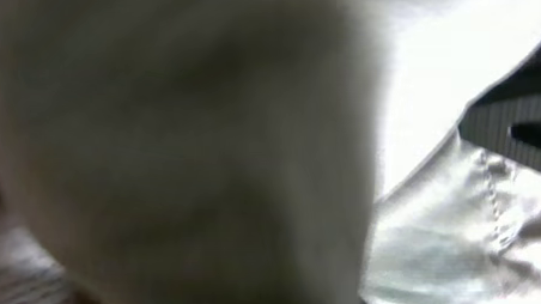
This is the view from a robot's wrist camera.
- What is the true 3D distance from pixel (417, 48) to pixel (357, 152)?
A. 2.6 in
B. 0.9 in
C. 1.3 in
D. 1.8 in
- C.
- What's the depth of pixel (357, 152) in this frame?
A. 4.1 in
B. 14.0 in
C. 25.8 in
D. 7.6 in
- A.
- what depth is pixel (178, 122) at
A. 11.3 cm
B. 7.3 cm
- B.
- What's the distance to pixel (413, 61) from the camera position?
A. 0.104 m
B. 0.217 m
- A.
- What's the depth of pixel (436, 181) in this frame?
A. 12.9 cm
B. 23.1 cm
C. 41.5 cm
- A.
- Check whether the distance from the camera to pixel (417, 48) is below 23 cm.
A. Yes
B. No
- A.
